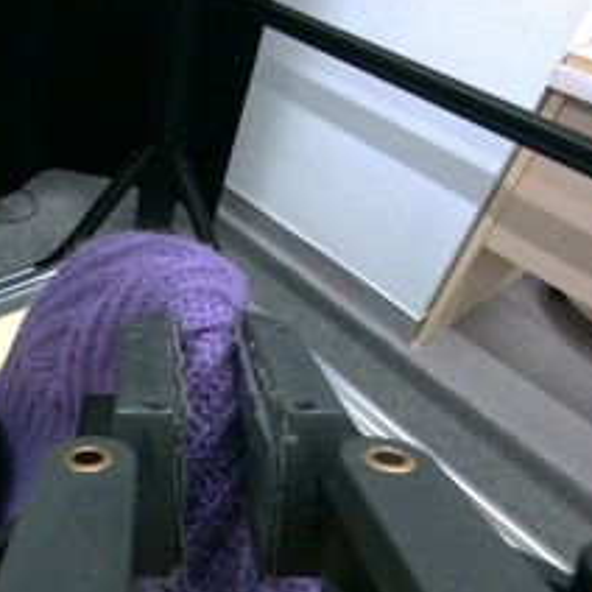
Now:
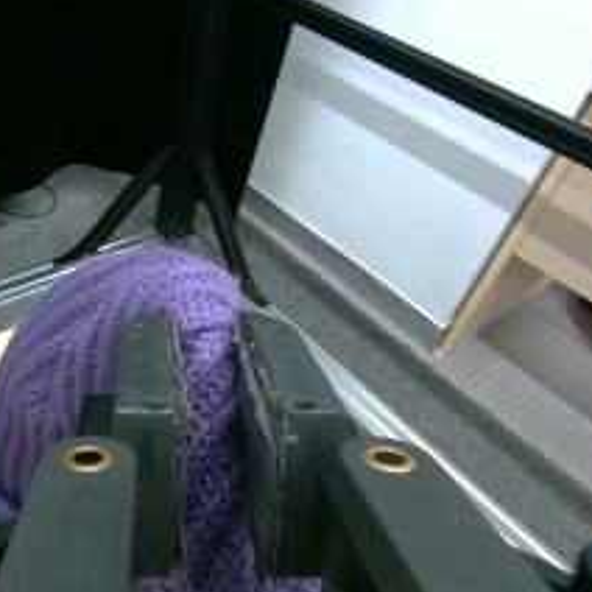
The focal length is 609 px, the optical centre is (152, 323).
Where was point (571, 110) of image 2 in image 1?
[530, 104]
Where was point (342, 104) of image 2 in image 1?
[314, 105]
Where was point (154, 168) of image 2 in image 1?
[132, 171]
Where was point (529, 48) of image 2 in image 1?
[489, 46]
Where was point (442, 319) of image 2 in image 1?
[417, 311]
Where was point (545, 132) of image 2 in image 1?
[508, 125]
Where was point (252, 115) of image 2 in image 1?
[227, 117]
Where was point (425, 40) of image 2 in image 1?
[391, 40]
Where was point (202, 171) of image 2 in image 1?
[180, 173]
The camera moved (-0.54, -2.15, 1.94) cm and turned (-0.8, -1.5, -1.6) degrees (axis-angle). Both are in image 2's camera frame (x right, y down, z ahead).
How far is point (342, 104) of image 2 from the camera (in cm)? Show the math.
Match in image 1: (314, 105)
Lens distortion: small
Without the rotation = (314, 105) rotated by (0.8, 1.5, 1.6) degrees = (338, 99)
Parallax in y = 99 - 104 = -5 px, too small to triangulate
Estimated depth ≈ 147.3 cm
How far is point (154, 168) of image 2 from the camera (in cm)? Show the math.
Match in image 1: (132, 171)
Lens distortion: small
Without the rotation = (132, 171) rotated by (0.8, 1.5, 1.6) degrees = (152, 162)
Parallax in y = 162 - 168 = -6 px, too small to triangulate
Estimated depth ≈ 150.9 cm
